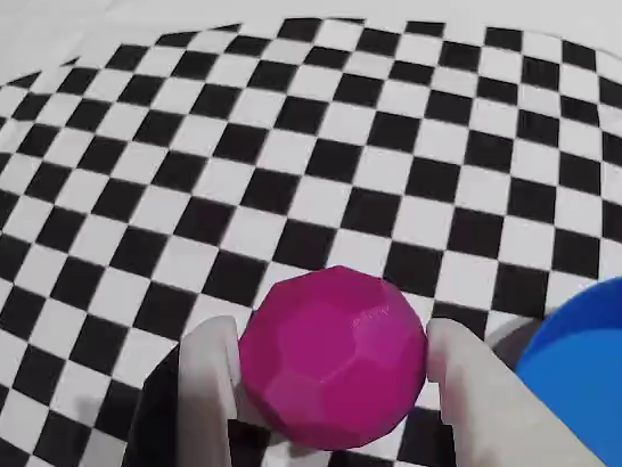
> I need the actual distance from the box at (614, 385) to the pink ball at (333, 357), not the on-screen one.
Roughly 12.7 cm in a straight line.
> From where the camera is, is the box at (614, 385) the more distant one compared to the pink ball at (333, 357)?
yes
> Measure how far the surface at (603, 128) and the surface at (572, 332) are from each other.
Around 10.8 cm, point to point.
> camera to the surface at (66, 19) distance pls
31.9 cm, roughly.
